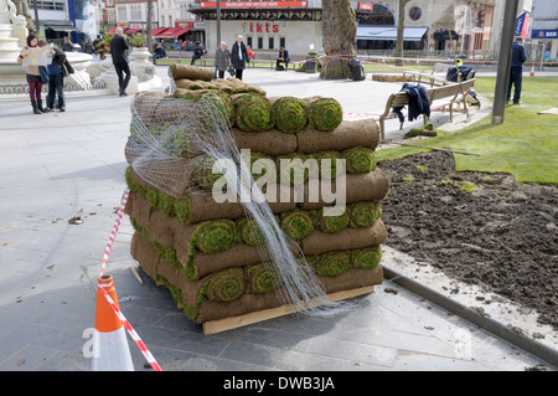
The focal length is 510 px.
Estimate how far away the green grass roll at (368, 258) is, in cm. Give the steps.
Opposite edges: (350, 261), (382, 255)
Physical span ≈ 27.6 cm
Span in the image = √((382 - 350)² + (261 - 255)²) = 33 px
Distance = focal length × physical span / span in the image = 510 × 27.6 / 33 = 426.5 cm
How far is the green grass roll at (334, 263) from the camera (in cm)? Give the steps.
Opposite edges: (315, 264), (349, 264)
Physical span ≈ 28.3 cm
Span in the image = 349 - 315 = 34 px
Distance = focal length × physical span / span in the image = 510 × 28.3 / 34 = 424.5 cm
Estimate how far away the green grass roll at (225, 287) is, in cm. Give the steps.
Opposite edges: (205, 284), (245, 284)
Physical span ≈ 29.2 cm
Span in the image = 245 - 205 = 40 px
Distance = focal length × physical span / span in the image = 510 × 29.2 / 40 = 372.3 cm
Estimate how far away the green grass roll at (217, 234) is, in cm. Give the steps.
Opposite edges: (192, 236), (237, 236)
Physical span ≈ 32.4 cm
Span in the image = 237 - 192 = 45 px
Distance = focal length × physical span / span in the image = 510 × 32.4 / 45 = 367.2 cm
